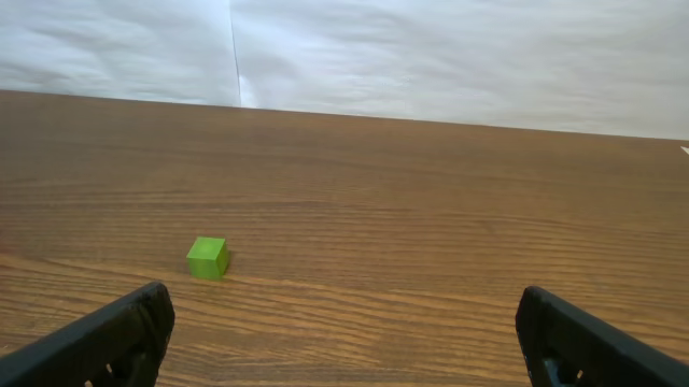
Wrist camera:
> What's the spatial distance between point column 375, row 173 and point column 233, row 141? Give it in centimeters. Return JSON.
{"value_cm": 22.7}
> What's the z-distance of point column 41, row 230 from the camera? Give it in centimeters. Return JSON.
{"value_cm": 36.1}
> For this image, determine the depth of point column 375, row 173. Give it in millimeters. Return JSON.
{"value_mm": 487}
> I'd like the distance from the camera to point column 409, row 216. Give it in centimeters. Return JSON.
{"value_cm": 41.2}
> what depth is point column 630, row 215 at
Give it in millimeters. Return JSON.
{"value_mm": 435}
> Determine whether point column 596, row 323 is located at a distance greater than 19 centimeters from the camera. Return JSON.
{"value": false}
